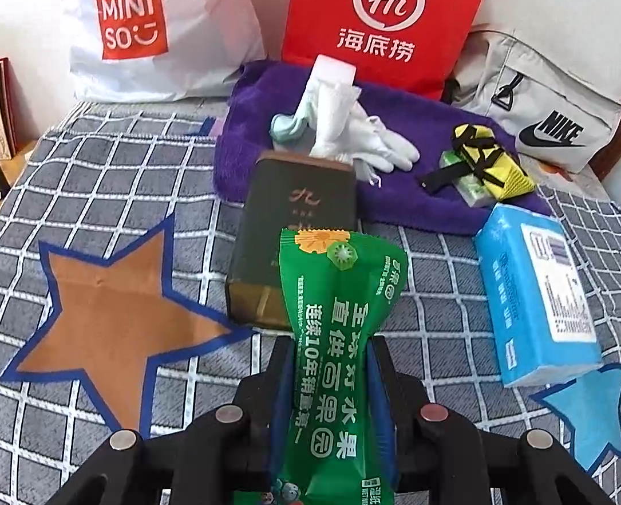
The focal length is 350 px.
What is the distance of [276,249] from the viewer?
0.213 metres

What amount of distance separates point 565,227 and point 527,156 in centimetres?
16.3

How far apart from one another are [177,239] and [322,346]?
20.2 cm

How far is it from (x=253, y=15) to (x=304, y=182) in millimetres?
263

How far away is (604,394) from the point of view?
244mm

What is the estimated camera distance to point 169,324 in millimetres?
235

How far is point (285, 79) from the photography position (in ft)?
1.289

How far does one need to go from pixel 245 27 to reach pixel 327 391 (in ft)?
1.298

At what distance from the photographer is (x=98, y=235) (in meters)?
0.264

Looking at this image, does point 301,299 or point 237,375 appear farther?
point 237,375

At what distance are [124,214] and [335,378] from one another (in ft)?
0.841

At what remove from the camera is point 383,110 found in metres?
0.430

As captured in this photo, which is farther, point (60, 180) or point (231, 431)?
point (60, 180)

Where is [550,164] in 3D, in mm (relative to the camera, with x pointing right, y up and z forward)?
(410, 155, 490)

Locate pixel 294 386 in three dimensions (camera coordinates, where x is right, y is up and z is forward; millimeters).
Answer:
(-6, -45, 113)

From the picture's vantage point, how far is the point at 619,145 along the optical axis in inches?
21.28

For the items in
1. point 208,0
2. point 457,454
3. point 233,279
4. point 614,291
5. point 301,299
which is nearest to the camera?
point 457,454

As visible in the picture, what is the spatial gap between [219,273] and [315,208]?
8.9cm

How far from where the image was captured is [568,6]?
1.216ft

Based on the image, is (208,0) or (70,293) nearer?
(70,293)

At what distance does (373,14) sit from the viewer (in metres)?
0.347

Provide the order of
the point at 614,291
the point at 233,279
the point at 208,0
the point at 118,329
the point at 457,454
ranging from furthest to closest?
the point at 614,291 → the point at 208,0 → the point at 118,329 → the point at 233,279 → the point at 457,454

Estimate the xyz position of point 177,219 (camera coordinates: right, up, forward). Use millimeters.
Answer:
(-115, 29, 290)
